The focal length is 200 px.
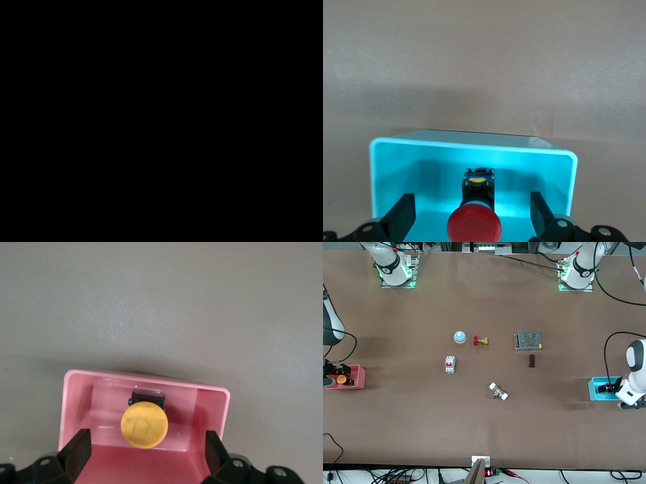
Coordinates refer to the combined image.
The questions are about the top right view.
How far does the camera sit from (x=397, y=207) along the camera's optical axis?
5.01 inches

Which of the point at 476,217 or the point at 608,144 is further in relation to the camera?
the point at 608,144

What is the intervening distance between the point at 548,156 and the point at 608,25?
0.452 feet

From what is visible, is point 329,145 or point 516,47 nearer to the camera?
point 516,47

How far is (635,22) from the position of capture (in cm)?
18.3

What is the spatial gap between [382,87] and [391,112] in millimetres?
26

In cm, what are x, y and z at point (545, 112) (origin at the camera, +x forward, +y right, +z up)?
(20.0, 6.0, 1.1)

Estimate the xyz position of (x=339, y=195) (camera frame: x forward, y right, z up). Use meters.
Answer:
(0.222, -0.167, -0.083)

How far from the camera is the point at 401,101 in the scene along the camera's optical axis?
202 millimetres

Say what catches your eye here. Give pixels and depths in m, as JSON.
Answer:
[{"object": "red button", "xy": [475, 228], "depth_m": 0.136}]

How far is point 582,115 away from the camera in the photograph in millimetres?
199

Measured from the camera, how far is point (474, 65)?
0.194 metres

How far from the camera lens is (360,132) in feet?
0.685

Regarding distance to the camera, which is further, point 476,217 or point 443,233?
point 443,233

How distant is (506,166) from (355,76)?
0.183m

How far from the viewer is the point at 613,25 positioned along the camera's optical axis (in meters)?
0.184

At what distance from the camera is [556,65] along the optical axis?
192 millimetres

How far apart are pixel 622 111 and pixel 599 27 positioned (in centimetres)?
8.6
